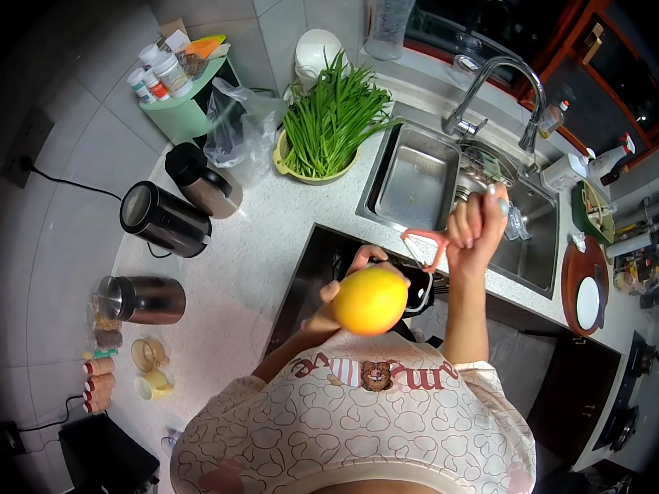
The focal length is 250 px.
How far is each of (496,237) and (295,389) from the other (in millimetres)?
275

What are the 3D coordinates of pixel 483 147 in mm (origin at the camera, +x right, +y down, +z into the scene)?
(568, -369, 758)

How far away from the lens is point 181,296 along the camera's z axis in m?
0.634

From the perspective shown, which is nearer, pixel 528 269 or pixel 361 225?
pixel 361 225

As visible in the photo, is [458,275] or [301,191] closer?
[458,275]

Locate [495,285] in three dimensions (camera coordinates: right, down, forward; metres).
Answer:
(0.509, 0.115, 0.647)

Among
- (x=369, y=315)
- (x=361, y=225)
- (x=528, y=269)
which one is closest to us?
(x=369, y=315)

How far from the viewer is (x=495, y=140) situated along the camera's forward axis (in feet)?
2.413

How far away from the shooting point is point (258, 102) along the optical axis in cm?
48.1

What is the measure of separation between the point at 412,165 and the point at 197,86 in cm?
73.5

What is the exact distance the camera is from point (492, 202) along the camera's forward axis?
0.223 m

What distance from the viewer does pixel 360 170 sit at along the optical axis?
0.724 metres

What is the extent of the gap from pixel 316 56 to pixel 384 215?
58.0 centimetres

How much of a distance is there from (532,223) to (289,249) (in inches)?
40.12

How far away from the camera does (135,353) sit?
0.557m

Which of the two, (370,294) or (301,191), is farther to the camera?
(301,191)

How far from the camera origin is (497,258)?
3.025 feet

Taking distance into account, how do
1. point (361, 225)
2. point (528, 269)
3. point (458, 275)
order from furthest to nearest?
point (528, 269)
point (361, 225)
point (458, 275)

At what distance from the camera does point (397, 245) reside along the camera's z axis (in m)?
0.679

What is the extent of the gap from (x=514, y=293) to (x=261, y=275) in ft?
2.545

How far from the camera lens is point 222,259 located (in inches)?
26.38

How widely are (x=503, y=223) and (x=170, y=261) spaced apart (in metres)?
0.823

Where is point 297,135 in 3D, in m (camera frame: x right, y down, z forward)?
(-0.085, -0.307, 0.646)
